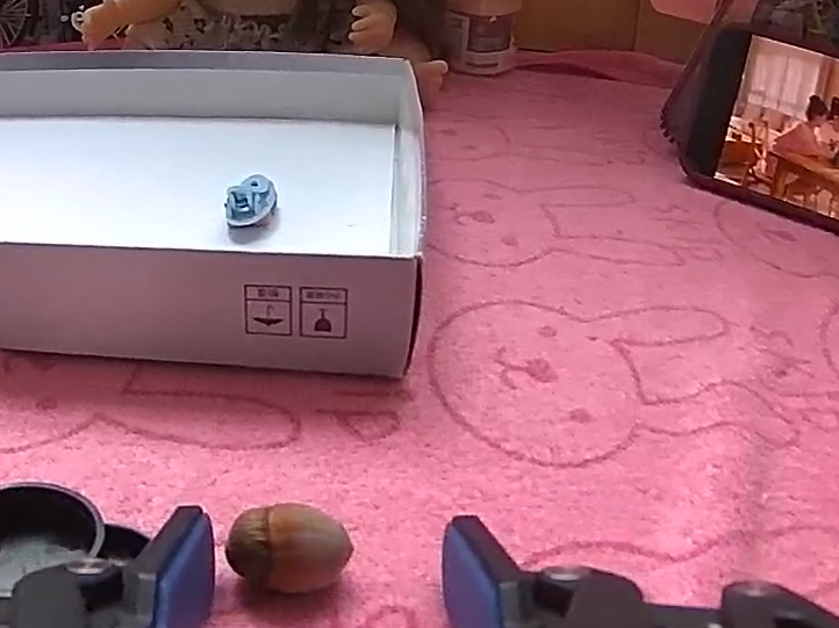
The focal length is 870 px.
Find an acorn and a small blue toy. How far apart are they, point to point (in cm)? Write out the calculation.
Acorn: at (289, 547), depth ≈ 16.2 cm
Small blue toy: at (249, 204), depth ≈ 30.1 cm
Difference across the image ≈ 8.6 cm
Depth difference = 30.1 - 16.2 = 13.9 cm
Total distance = √(difference across the image² + depth difference²) = √(8.6² + 13.9²) = 16.3 cm
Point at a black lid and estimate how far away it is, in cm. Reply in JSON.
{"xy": [20, 541], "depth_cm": 14.7}
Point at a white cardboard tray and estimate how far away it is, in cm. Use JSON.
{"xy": [2, 309], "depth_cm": 22.7}
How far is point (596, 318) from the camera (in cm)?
26.4
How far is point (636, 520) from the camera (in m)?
0.185
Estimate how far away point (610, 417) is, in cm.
21.9
